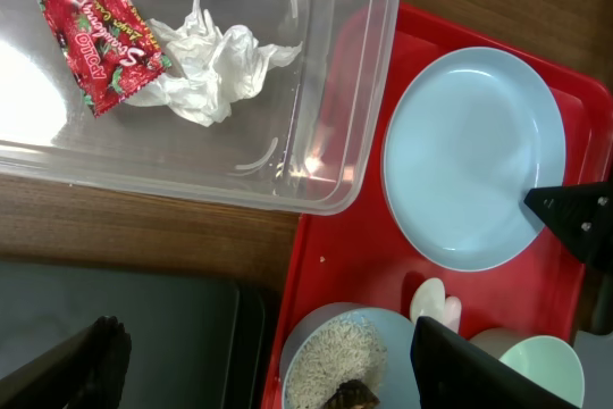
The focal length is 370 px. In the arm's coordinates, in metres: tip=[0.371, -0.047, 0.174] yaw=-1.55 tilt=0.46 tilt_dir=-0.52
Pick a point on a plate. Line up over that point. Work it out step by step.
Plate: pixel (476, 142)
Where the gripper would land: (207, 235)
Offset right in the image ≈ 0.233 m
Offset up in the image ≈ 0.077 m
Image right, in the arm's axes = (cos(yaw), sin(yaw)) = (cos(-1.55), sin(-1.55)) = (0.021, -1.000)
Image up, in the arm's axes = (-sin(yaw), cos(yaw)) = (1.000, 0.021)
Move = offset right × image right + offset up × image up = 0.233 × (0.021, -1.000) + 0.077 × (1.000, 0.021) = (0.082, -0.231) m
Target = tip + move = (0.371, -0.047) + (0.082, -0.231) = (0.453, -0.278) m
Distance to move = √(0.082² + (-0.231)²) = 0.245 m
Lined up before the move (within 0.02 m)? 0.245 ≥ 0.02, so no
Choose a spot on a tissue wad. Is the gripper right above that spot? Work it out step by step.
Tissue wad: pixel (220, 60)
Where the gripper would land: (207, 235)
Offset right in the image ≈ 0.002 m
Offset up in the image ≈ 0.110 m
Image right, in the arm's axes = (cos(yaw), sin(yaw)) = (cos(-1.55), sin(-1.55)) = (0.021, -1.000)
Image up, in the arm's axes = (-sin(yaw), cos(yaw)) = (1.000, 0.021)
Move = offset right × image right + offset up × image up = 0.002 × (0.021, -1.000) + 0.110 × (1.000, 0.021) = (0.110, 0.000) m
Target = tip + move = (0.371, -0.047) + (0.110, 0.000) = (0.481, -0.047) m
Distance to move = √(0.110² + 0.000²) = 0.110 m
Lined up (within 0.02 m)? 0.110 ≥ 0.02, so no
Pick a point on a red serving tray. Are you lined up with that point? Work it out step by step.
Red serving tray: pixel (357, 265)
Where the gripper would land: (207, 235)
Offset right in the image ≈ 0.121 m
Offset up in the image ≈ -0.028 m
Image right, in the arm's axes = (cos(yaw), sin(yaw)) = (cos(-1.55), sin(-1.55)) = (0.021, -1.000)
Image up, in the arm's axes = (-sin(yaw), cos(yaw)) = (1.000, 0.021)
Move = offset right × image right + offset up × image up = 0.121 × (0.021, -1.000) + (-0.028) × (1.000, 0.021) = (-0.025, -0.122) m
Target = tip + move = (0.371, -0.047) + (-0.025, -0.122) = (0.346, -0.169) m
Distance to move = √((-0.025)² + (-0.122)²) = 0.125 m
Lined up (within 0.02 m)? 0.125 ≥ 0.02, so no
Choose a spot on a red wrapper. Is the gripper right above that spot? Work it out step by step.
Red wrapper: pixel (109, 47)
Where the gripper would land: (207, 235)
Offset right in the image ≈ -0.061 m
Offset up in the image ≈ 0.118 m
Image right, in the arm's axes = (cos(yaw), sin(yaw)) = (cos(-1.55), sin(-1.55)) = (0.021, -1.000)
Image up, in the arm's axes = (-sin(yaw), cos(yaw)) = (1.000, 0.021)
Move = offset right × image right + offset up × image up = -0.061 × (0.021, -1.000) + 0.118 × (1.000, 0.021) = (0.117, 0.063) m
Target = tip + move = (0.371, -0.047) + (0.117, 0.063) = (0.488, 0.016) m
Distance to move = √(0.117² + 0.063²) = 0.133 m
Lined up (within 0.02 m)? 0.133 ≥ 0.02, so no
